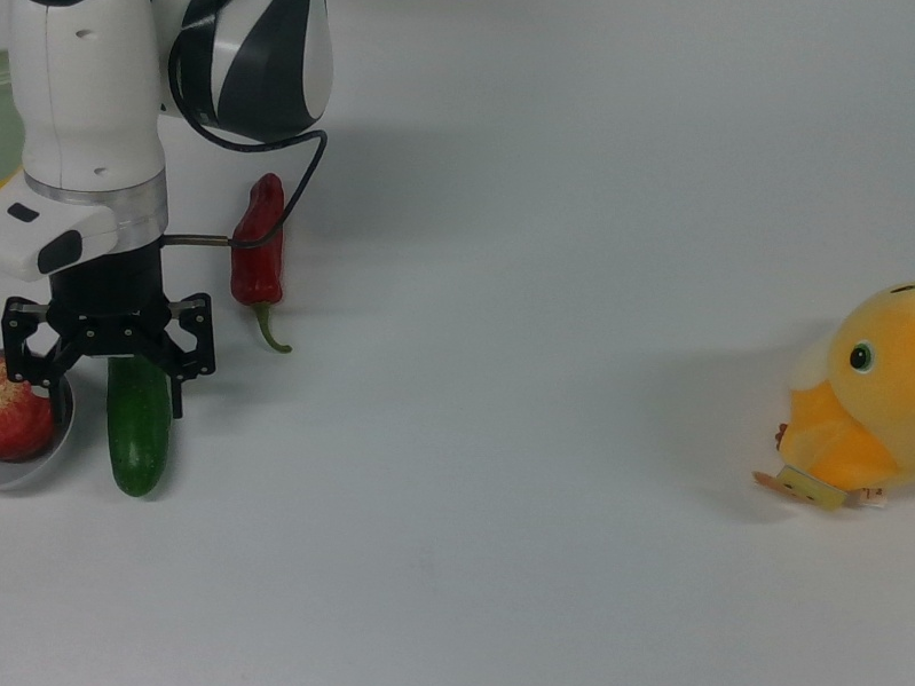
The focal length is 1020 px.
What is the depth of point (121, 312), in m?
0.704
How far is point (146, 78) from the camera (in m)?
0.621
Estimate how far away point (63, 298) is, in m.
0.698
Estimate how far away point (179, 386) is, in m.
0.783
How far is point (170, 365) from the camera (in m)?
0.769
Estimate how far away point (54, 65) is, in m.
0.590
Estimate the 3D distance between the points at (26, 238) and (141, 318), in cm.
13.0
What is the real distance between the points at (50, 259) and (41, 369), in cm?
15.0
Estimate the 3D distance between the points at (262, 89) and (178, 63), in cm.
5.9
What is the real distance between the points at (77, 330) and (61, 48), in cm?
22.4
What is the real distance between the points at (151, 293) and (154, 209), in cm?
7.2
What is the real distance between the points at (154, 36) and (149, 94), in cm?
3.5
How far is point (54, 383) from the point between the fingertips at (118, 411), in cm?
5.7
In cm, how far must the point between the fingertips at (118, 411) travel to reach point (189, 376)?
6.7
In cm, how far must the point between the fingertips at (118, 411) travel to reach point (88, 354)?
6.9
